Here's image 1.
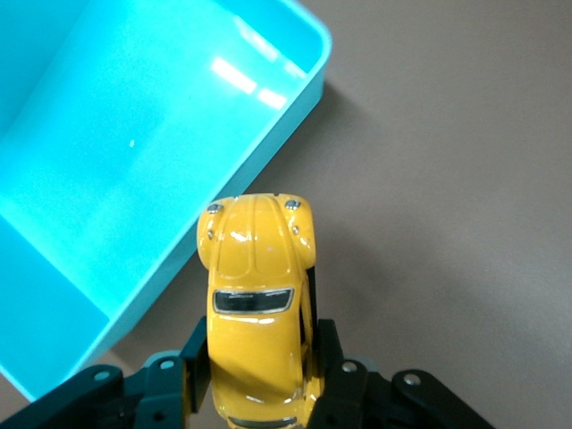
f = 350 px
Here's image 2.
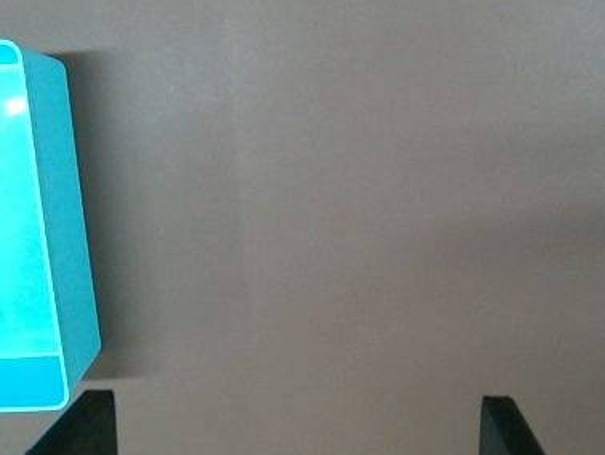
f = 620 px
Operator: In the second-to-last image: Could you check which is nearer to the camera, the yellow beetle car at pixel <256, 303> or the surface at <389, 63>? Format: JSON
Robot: {"estimate": "yellow beetle car at pixel <256, 303>"}
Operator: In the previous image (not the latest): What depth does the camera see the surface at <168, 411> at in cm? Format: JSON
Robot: {"estimate_cm": 8.7}
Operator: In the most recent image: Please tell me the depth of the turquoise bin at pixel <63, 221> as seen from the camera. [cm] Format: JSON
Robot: {"estimate_cm": 57.9}
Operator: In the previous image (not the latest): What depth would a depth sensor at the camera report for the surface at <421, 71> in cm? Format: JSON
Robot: {"estimate_cm": 27.7}
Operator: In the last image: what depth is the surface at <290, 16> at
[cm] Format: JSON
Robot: {"estimate_cm": 57.9}
